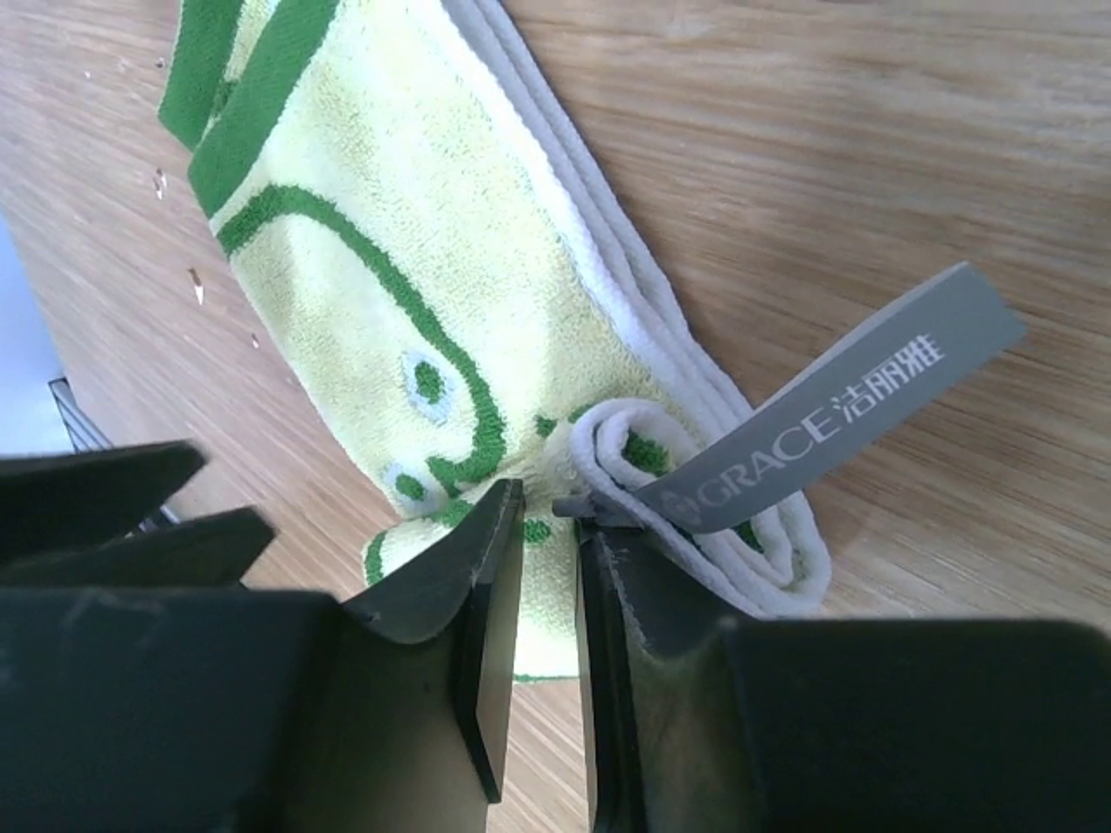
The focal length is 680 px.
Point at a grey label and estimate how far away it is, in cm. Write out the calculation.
Pixel: (931, 337)
Edges: (669, 520), (995, 293)
Apparent size = sqrt((995 - 669)^2 + (520 - 293)^2) = 397 px
Real size: about 5.8 cm
Depth = focal length * real size / apparent size = 680 * 5.8 / 397 = 9.9 cm
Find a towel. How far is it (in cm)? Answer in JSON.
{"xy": [438, 255], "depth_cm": 14.8}
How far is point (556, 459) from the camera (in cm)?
14.1
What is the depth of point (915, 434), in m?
0.108
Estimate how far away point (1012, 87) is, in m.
0.084
